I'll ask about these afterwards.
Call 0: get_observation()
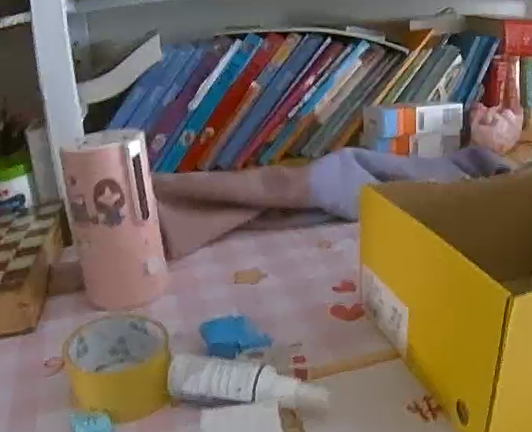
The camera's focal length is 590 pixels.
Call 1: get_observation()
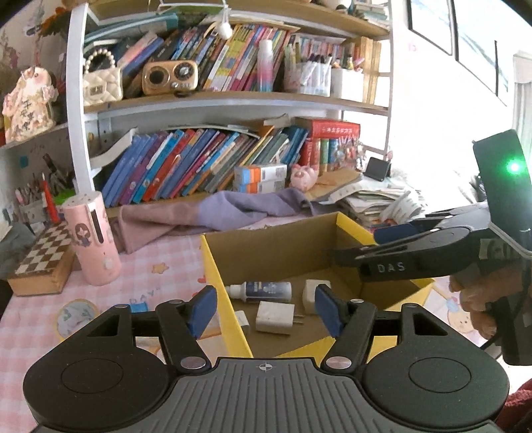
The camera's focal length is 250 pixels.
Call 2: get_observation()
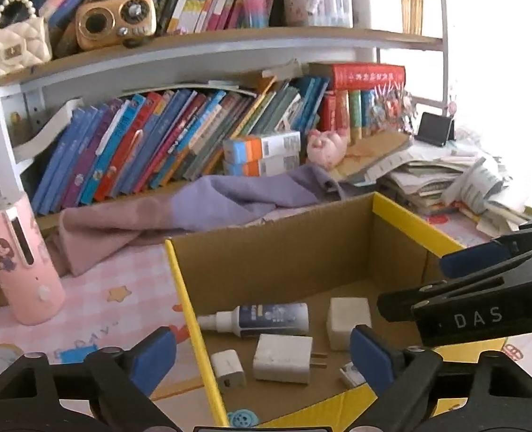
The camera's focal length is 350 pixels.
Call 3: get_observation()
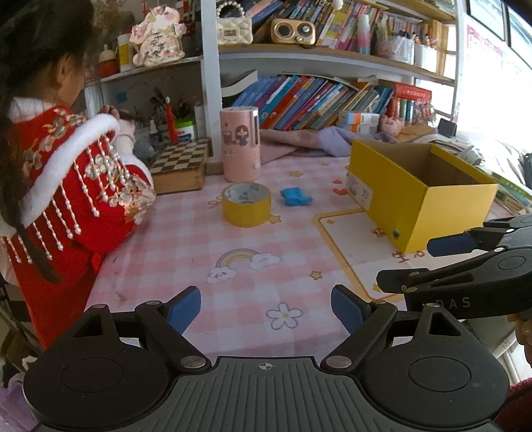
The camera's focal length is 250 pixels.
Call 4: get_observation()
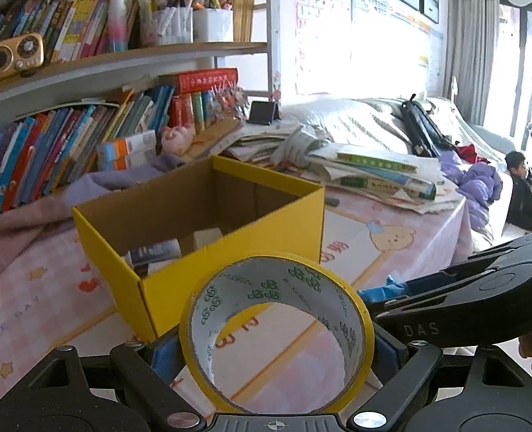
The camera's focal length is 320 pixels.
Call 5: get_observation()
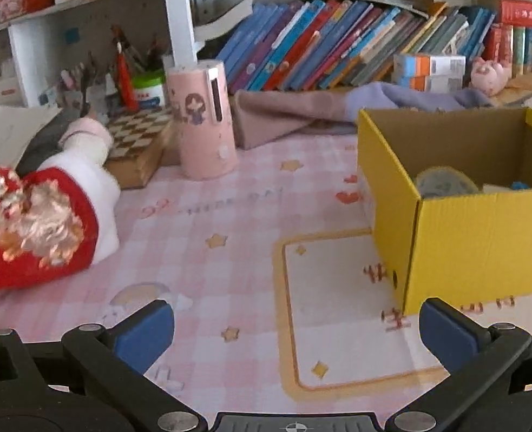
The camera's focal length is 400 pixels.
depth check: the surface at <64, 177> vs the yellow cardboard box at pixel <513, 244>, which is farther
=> I think the surface at <64, 177>.
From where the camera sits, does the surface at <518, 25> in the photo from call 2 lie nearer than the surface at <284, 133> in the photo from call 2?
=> no
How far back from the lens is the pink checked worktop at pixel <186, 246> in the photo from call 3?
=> 370 mm from the camera.
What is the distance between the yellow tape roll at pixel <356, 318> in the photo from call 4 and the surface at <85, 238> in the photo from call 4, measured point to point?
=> Around 332 mm, point to point.
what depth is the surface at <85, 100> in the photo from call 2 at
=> The surface at <85, 100> in the photo from call 2 sits about 722 mm away.
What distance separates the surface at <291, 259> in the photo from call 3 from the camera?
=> I'd estimate 344 mm.
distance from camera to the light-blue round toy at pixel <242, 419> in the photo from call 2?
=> It's roughly 260 mm from the lens.
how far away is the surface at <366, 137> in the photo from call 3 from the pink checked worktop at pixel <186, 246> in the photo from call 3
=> Just about 671 mm.
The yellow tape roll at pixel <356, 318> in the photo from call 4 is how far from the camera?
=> Roughly 120 mm from the viewpoint.
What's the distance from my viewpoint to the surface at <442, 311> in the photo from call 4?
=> Depth: 109 mm.
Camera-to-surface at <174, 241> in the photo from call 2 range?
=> I'd say 323 mm.
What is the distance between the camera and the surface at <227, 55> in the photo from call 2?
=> Around 787 mm.
